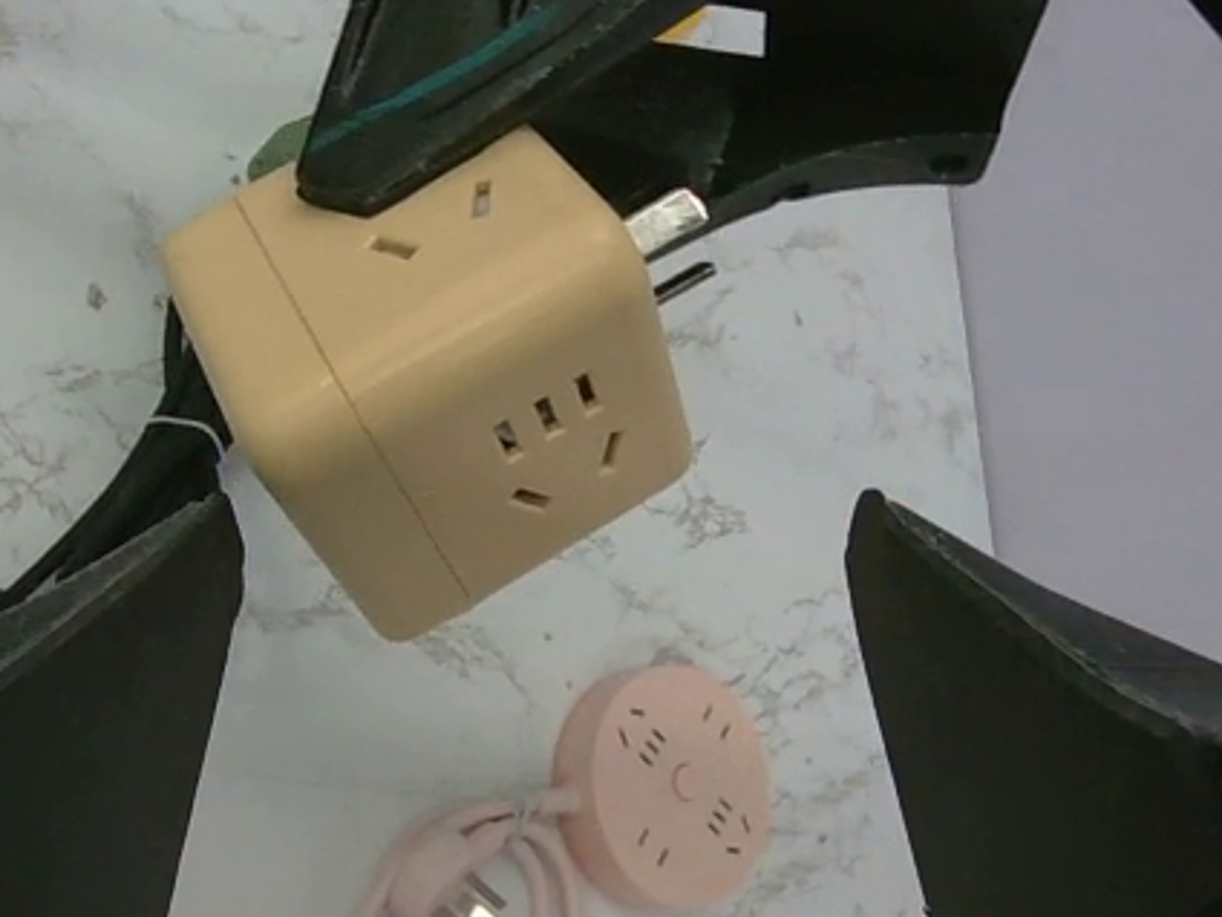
1. Can you tell whether the cube is broader than 0.1 meters?
No
2. Depth estimate for the pink round power strip, please.
The pink round power strip sits about 0.478 meters away.
3. Tell me how far into the scene the cube sits, measured from the camera.
Close to 0.141 meters.
